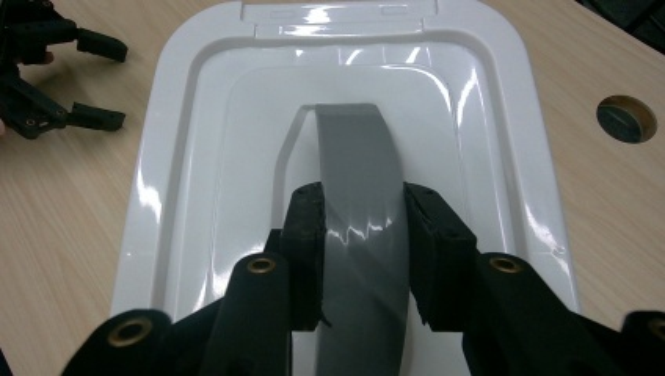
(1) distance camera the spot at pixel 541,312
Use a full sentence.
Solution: The camera is separated from the spot at pixel 541,312 by 5.7cm.
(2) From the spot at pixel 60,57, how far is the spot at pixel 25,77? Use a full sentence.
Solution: The actual distance between the spot at pixel 60,57 and the spot at pixel 25,77 is close to 3.9cm.
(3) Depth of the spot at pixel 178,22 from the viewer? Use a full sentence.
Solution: Relative to the camera, the spot at pixel 178,22 sits at a depth of 37.0cm.
